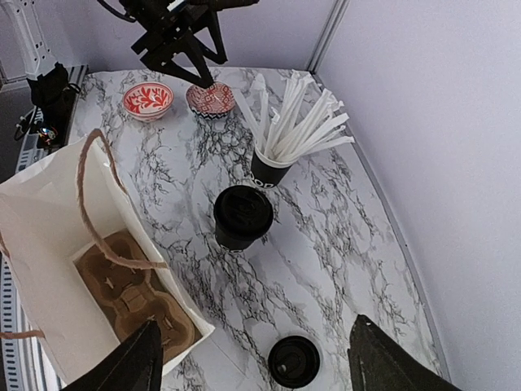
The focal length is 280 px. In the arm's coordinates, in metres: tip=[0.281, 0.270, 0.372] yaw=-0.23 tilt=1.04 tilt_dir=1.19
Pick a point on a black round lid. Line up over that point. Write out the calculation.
Black round lid: at (294, 362)
Spot straight below the gripper: (200, 347)
Error right in the picture ≈ 0.153 m
Error up in the picture ≈ -0.026 m
Picture right, in the arm's axes = (cos(yaw), sin(yaw)) = (cos(-0.23), sin(-0.23)) = (0.974, -0.228)
Picture up, in the arm's axes = (-sin(yaw), cos(yaw)) = (0.228, 0.974)
Move = error right × picture right + error up × picture up = 0.153 × (0.974, -0.228) + (-0.026) × (0.228, 0.974) = (0.143, -0.060) m
Goal = tip + move = (0.281, 0.270) + (0.143, -0.060) = (0.424, 0.210) m
Distance to move = √(0.143² + (-0.060)²) = 0.155 m
Already lined up (within 0.02 m)? 0.155 ≥ 0.02, so no
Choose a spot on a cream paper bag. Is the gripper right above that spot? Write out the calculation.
Cream paper bag: at (44, 232)
Spot straight below the gripper: (200, 347)
Error right in the picture ≈ -0.216 m
Error up in the picture ≈ 0.106 m
Picture right, in the arm's axes = (cos(yaw), sin(yaw)) = (cos(-0.23), sin(-0.23)) = (0.974, -0.228)
Picture up, in the arm's axes = (-sin(yaw), cos(yaw)) = (0.228, 0.974)
Move = error right × picture right + error up × picture up = -0.216 × (0.974, -0.228) + 0.106 × (0.228, 0.974) = (-0.186, 0.152) m
Goal = tip + move = (0.281, 0.270) + (-0.186, 0.152) = (0.095, 0.422) m
Distance to move = √((-0.186)² + 0.152²) = 0.240 m
Lined up (within 0.02 m)? 0.240 ≥ 0.02, so no
